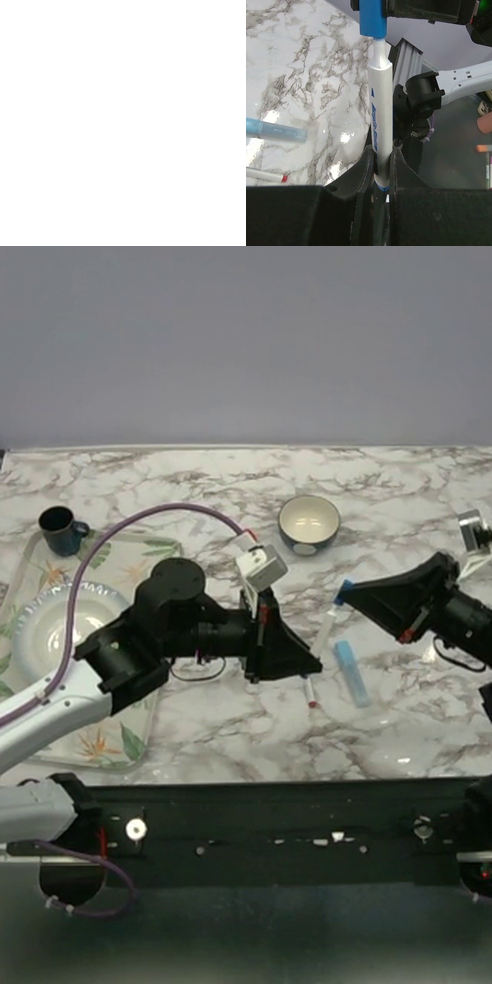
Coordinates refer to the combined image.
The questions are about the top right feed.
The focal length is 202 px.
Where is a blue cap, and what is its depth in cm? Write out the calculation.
Position in the image: (370, 17)
Endpoints: (359, 19), (386, 19)
Apparent size = 386 - 359 = 27 px
Actual size ≈ 1.1 cm
Depth = focal length × actual size / apparent size = 202 × 1.1 / 27 = 8.2 cm
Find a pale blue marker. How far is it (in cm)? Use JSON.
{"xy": [266, 129], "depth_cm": 33.6}
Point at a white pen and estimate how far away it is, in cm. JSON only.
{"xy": [380, 98], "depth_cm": 10.7}
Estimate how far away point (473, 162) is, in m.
0.64
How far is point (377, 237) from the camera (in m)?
0.09
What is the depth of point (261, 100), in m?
0.36
